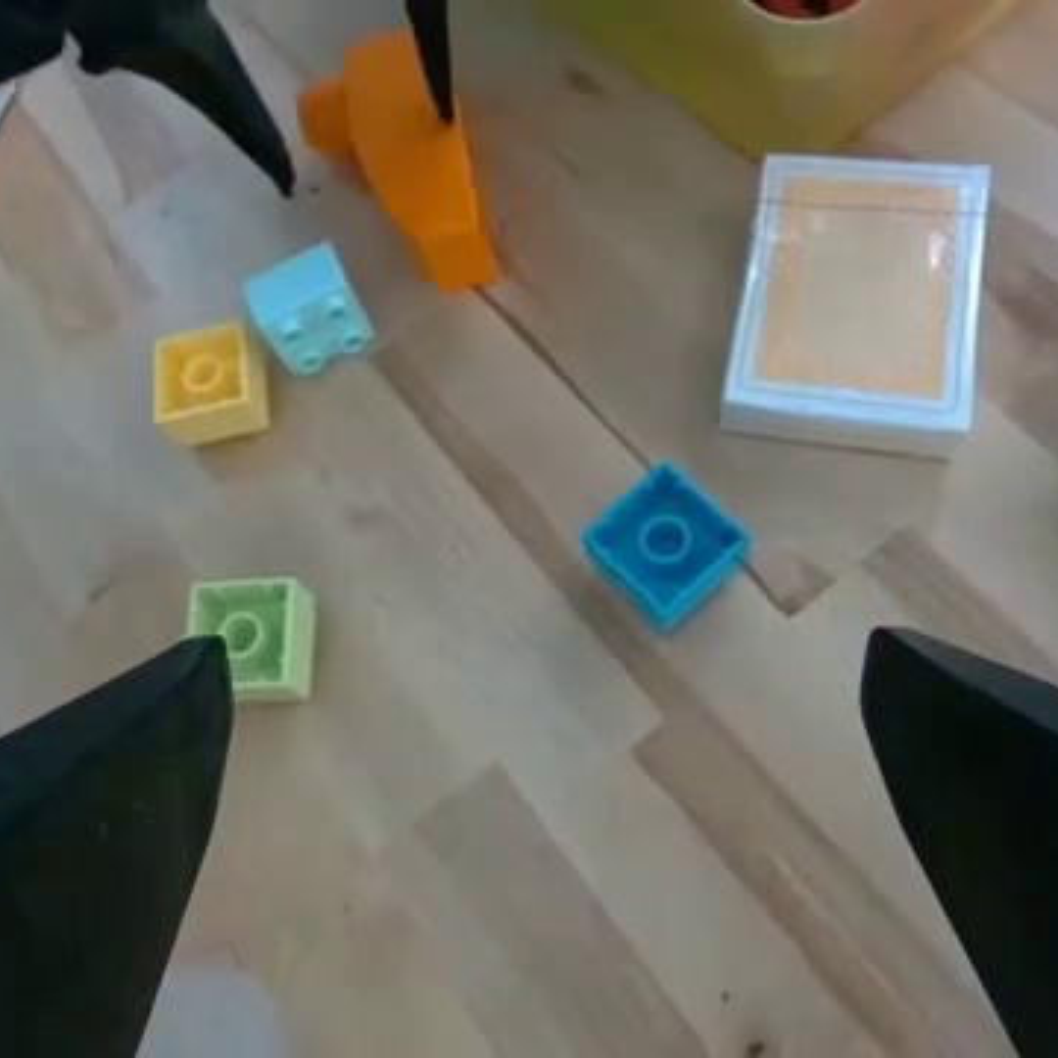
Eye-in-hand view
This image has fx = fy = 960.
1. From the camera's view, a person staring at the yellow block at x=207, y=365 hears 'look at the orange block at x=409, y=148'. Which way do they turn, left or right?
right
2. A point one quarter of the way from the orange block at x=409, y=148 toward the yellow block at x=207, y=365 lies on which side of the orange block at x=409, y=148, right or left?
left
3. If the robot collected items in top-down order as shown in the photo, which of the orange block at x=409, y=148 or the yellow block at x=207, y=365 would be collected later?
the yellow block
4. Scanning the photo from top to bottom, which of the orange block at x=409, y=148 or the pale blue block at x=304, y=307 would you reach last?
the pale blue block
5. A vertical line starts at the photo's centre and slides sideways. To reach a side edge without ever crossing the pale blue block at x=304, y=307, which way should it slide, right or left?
right
